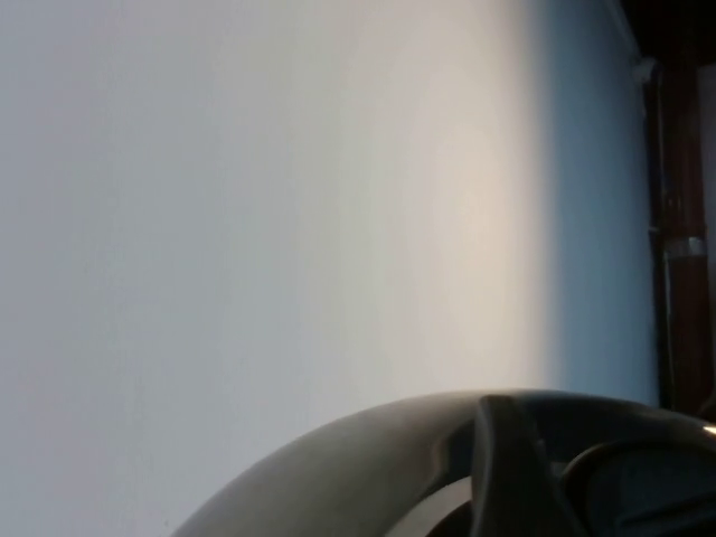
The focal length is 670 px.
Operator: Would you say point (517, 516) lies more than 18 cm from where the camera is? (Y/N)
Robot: N.
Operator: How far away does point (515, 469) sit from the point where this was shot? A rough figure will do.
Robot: 9 cm.
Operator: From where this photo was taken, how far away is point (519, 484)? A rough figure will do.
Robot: 8 cm.
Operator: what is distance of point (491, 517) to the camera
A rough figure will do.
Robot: 8 cm.
